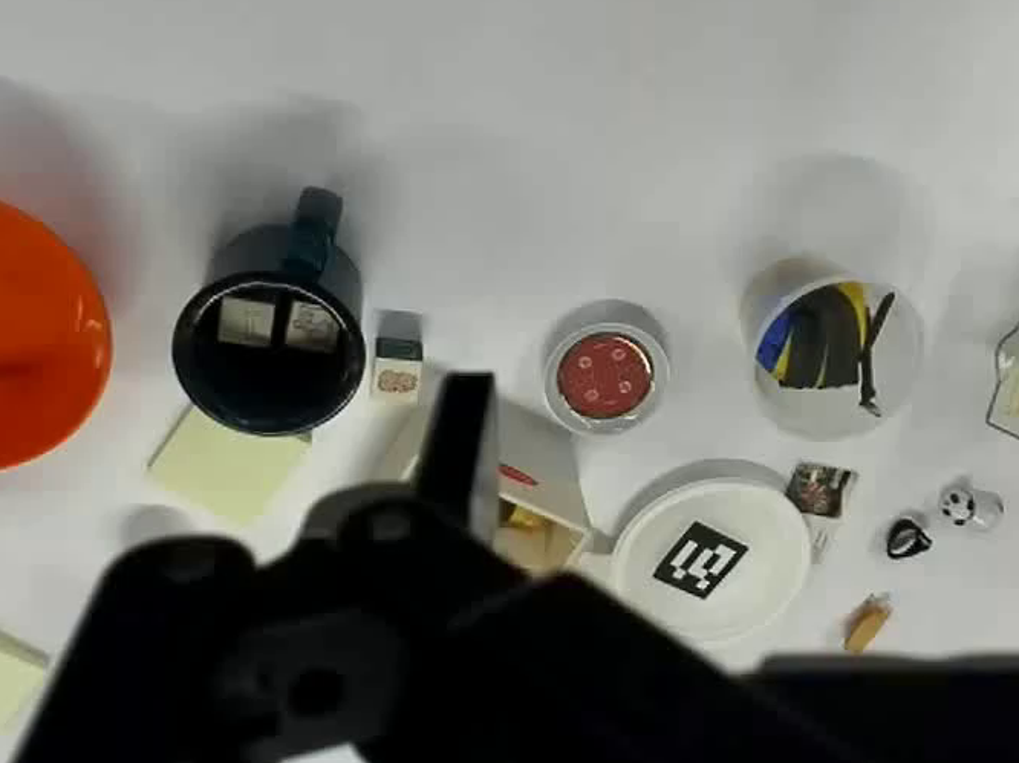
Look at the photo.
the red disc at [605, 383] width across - 63 millimeters.
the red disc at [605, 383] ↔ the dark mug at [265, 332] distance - 225 millimeters.
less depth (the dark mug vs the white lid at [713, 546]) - The dark mug.
